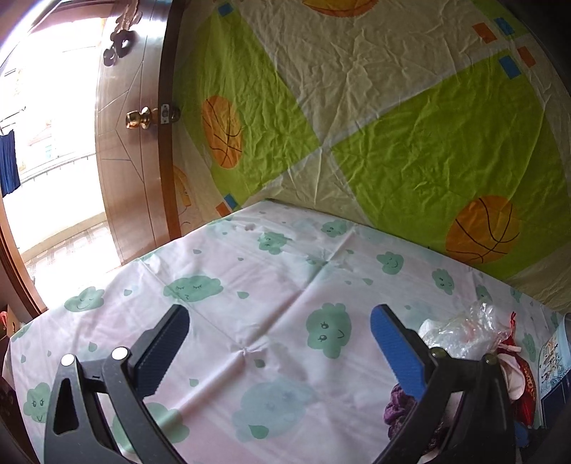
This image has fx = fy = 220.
When the wooden door located at [132, 143] and the spot at pixel [289, 373] are compared by distance to the camera, the closer is the spot at pixel [289, 373].
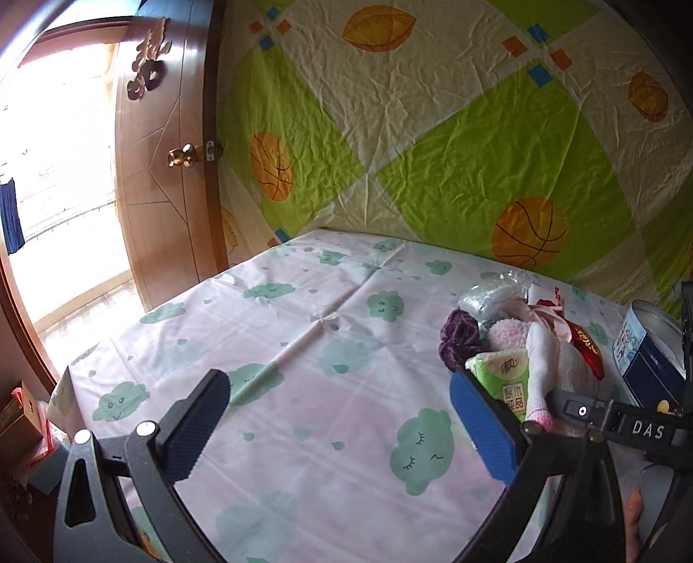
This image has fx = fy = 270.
When the green tissue pack located at [505, 377] and the cloud-print tabletop located at [303, 347] are compared by distance to the camera, the closer is the green tissue pack.
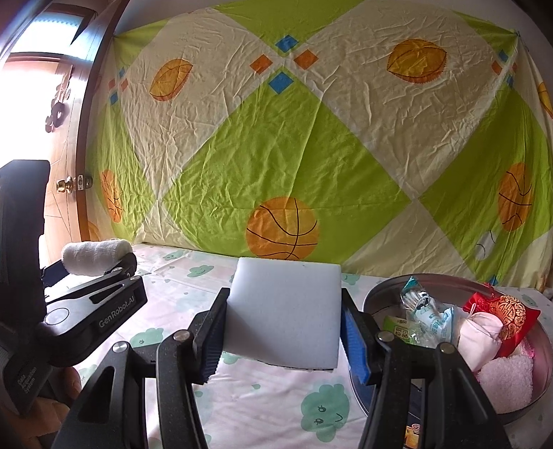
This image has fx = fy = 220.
When the white foam sponge block located at [285, 322] and the plastic packet located at [428, 317] are compared by distance to the camera, the closer is the white foam sponge block.
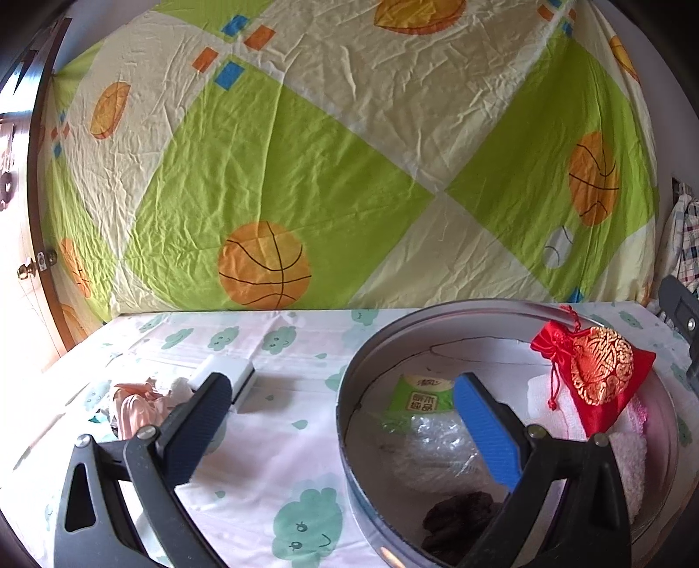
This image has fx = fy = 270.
When the green packet located at [422, 393] and the spot at pixel [385, 73] are compared by distance to the camera, the closer is the green packet located at [422, 393].
